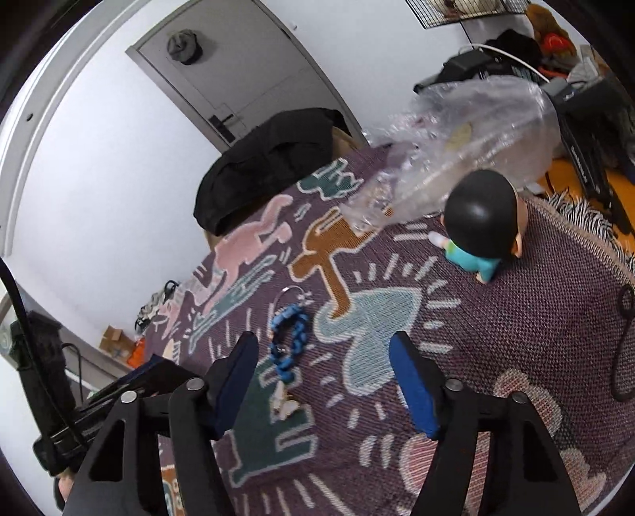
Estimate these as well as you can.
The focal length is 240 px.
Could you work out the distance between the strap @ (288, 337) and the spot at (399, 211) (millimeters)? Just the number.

177

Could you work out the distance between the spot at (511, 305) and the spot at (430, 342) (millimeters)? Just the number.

72

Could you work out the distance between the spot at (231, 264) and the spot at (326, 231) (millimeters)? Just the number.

230

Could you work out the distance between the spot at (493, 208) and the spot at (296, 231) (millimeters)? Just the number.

320

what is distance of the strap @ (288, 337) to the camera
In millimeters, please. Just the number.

266

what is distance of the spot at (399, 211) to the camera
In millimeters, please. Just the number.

211

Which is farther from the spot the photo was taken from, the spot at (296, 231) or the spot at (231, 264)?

spot at (231, 264)

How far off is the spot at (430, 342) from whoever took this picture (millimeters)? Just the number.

172

